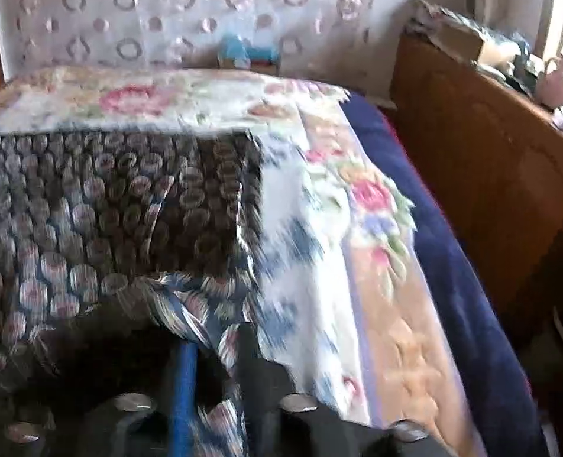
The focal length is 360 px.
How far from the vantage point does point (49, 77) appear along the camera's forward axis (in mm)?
1134

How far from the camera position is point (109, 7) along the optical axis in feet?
5.115

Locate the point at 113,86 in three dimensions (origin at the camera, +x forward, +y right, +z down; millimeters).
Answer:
(1147, -572, -515)

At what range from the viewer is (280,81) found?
4.385 ft

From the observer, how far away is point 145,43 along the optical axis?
1.724m

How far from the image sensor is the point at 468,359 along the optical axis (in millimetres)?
501

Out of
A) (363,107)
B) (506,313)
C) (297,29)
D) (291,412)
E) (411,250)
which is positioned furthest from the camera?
(297,29)

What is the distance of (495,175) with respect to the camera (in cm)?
113.7

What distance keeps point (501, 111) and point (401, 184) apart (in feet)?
1.937

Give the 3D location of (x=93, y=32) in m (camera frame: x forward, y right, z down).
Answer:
(1.631, -0.973, -1.096)

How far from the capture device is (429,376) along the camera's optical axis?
1.569 ft

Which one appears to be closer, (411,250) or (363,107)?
(411,250)

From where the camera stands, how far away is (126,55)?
1748 millimetres

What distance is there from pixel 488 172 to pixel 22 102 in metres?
1.618

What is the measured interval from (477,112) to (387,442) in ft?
4.784

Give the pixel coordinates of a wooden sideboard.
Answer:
(530, 193)

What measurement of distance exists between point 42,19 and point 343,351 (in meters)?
2.184

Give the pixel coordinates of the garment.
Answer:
[193,311]

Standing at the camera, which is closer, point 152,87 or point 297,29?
point 152,87
